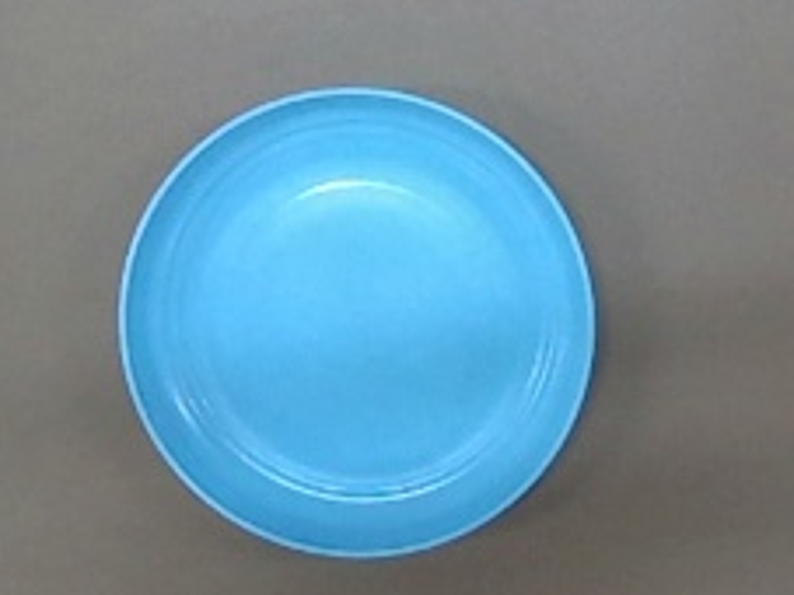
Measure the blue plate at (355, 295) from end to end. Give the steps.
Actual size ≈ 19.6 cm
Opposite edges: (190, 155), (524, 489)
Apparent size = √((524 − 190)² + (489 − 155)²) = 472 px
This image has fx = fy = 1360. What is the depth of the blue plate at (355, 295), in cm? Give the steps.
Depth = focal length × actual size ÷ apparent size = 1360 × 19.6 ÷ 472 = 56.5 cm
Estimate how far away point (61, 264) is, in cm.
58.9
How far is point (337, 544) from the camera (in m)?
0.577
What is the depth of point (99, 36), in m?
0.576
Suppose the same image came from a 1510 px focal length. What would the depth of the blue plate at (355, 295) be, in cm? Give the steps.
Depth = focal length × actual size ÷ apparent size = 1510 × 19.6 ÷ 472 = 62.7 cm
